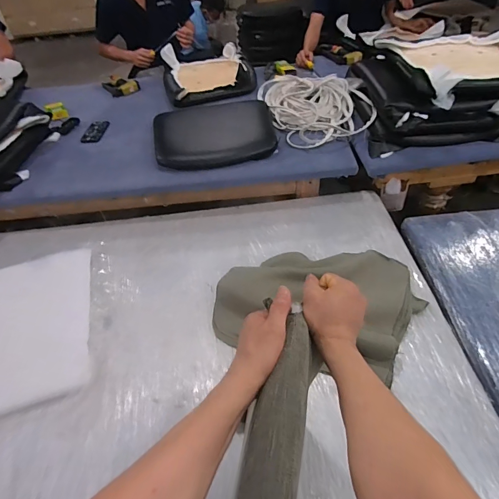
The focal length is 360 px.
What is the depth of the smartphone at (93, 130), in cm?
153.5
